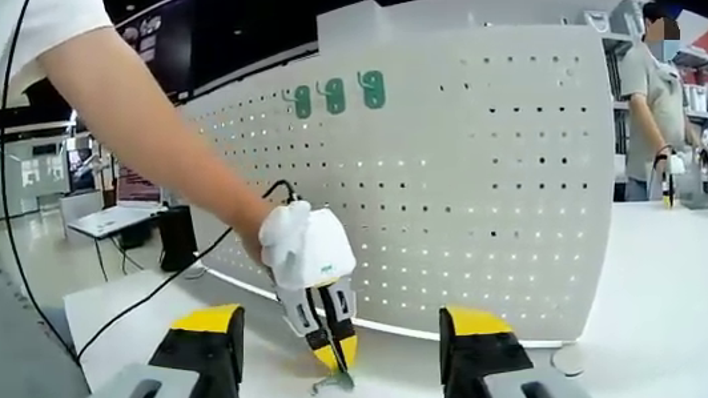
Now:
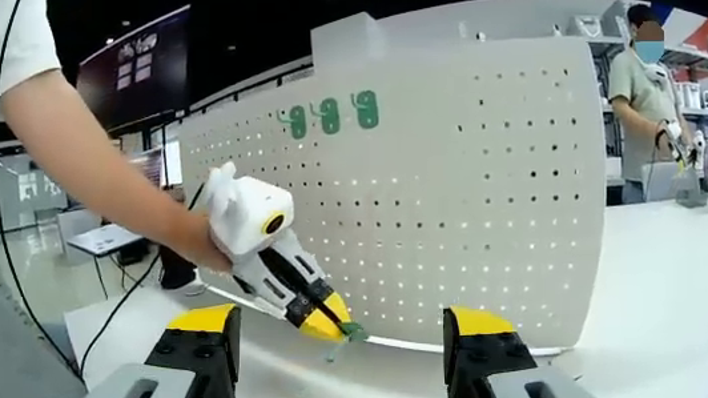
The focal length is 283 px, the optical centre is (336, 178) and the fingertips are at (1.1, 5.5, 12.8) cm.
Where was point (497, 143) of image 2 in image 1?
[505, 127]
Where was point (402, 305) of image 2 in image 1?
[405, 291]
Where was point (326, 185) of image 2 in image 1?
[330, 166]
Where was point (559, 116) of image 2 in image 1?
[569, 104]
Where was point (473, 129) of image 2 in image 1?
[481, 113]
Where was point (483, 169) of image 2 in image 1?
[491, 153]
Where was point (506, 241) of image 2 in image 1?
[512, 228]
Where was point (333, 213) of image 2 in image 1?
[337, 195]
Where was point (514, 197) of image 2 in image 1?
[522, 183]
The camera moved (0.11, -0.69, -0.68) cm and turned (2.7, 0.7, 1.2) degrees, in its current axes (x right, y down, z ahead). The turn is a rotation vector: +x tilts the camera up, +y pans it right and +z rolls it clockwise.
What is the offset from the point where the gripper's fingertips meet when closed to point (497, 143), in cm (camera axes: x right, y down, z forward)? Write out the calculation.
Match in image 1: (505, 127)
Lens distortion: too large to triangulate
Depth by eye: about 25.5 cm
Right of the camera: about 16.4 cm
Down from the camera: about -3.6 cm
Offset = (right, down, depth) - fingertips = (16.4, -3.6, 25.5) - (1.1, 5.5, 12.8) = (15.3, -9.1, 12.7) cm
If I closed now, would that point be between the fingertips? no
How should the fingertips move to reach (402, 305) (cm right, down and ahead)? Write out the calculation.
Match in image 1: (405, 291)
Lens distortion: small
Corrected for the turn = (405, 291) rotated by (-2.7, -0.7, -1.2) degrees = (405, 305)
Shift in x = 405 - 402 = 3 px, too small to triangulate
Depth by eye: about 32.9 cm
Right of the camera: about 8.4 cm
Down from the camera: about 16.3 cm
Offset = (right, down, depth) - fingertips = (8.4, 16.3, 32.9) - (1.1, 5.5, 12.8) = (7.3, 10.8, 20.1) cm
If I closed now, would that point be between the fingertips? no
